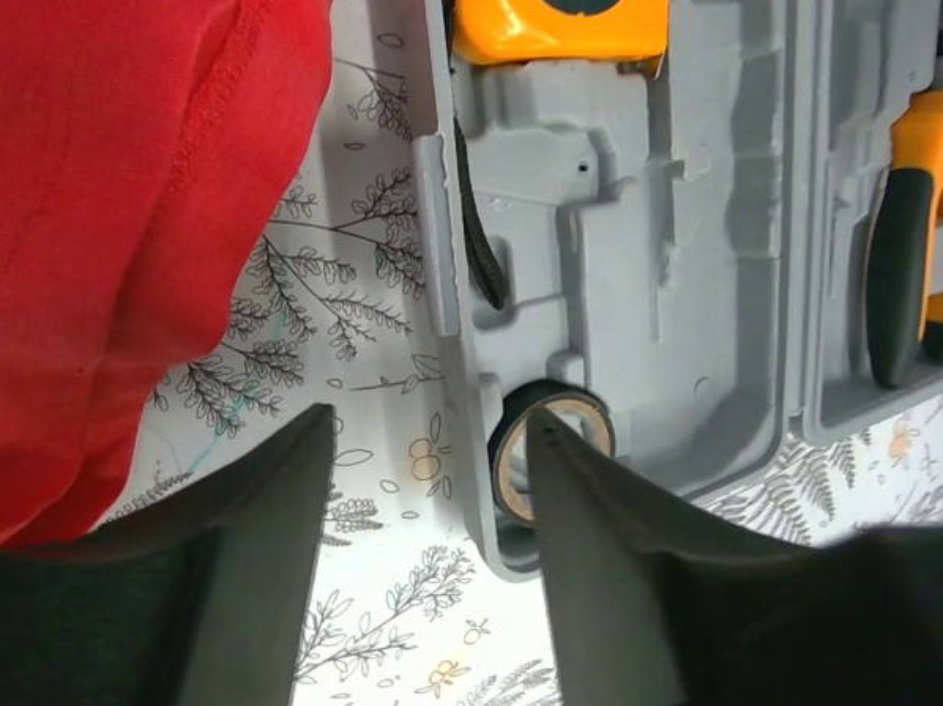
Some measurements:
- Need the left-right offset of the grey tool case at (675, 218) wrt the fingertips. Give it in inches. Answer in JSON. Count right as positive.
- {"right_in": 2.9}
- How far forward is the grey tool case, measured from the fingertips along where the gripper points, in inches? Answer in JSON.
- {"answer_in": 2.4}
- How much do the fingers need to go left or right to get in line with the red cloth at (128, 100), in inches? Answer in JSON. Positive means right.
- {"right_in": -1.7}
